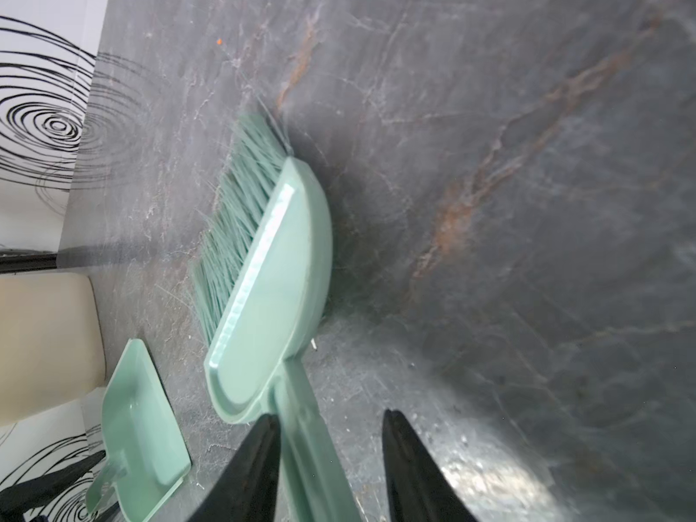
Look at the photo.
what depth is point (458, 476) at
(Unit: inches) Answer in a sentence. From where the picture was taken, point (458, 476) is about 4.2 inches away.
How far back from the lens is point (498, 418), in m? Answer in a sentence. In camera coordinates, point (498, 418) has a depth of 0.096 metres.
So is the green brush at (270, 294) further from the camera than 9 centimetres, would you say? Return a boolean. true
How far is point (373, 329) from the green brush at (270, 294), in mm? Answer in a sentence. A string stretched from point (373, 329) to the green brush at (270, 294) would measure 56 millimetres.
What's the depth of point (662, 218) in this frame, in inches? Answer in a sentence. Point (662, 218) lies at roughly 2.8 inches from the camera.
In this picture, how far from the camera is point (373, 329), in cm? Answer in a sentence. The camera is separated from point (373, 329) by 12.2 centimetres.
